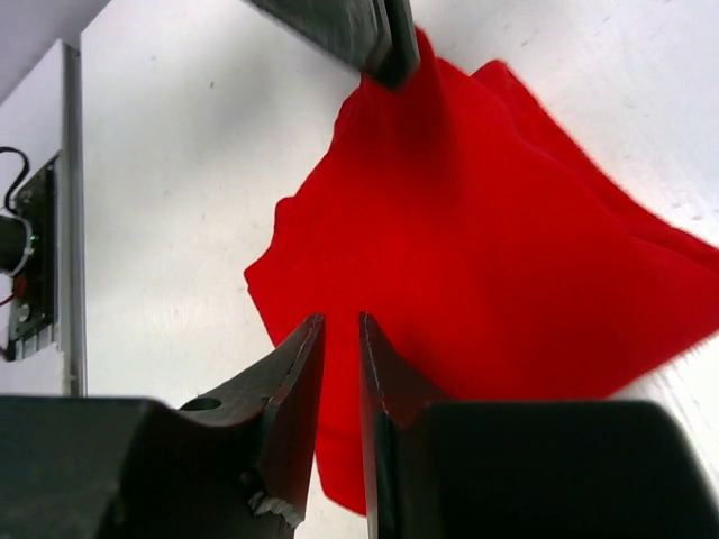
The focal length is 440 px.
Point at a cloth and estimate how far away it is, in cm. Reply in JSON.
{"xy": [451, 218], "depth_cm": 19.7}
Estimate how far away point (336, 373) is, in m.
0.224
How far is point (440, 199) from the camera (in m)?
0.201
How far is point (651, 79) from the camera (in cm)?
20.8
